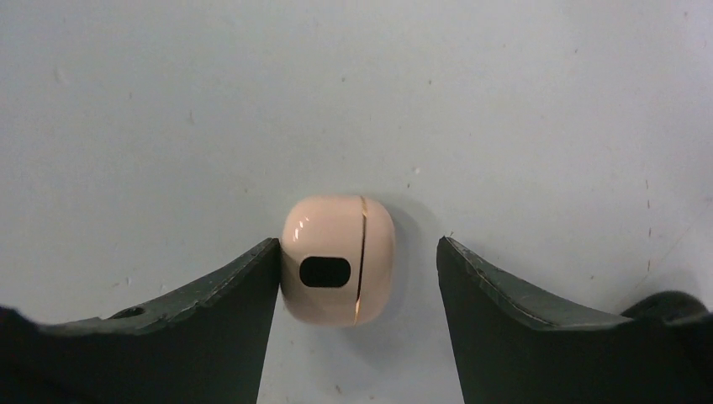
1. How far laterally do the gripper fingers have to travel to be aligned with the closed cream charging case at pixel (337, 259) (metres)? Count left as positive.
0.007
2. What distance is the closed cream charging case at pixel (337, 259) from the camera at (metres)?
0.130
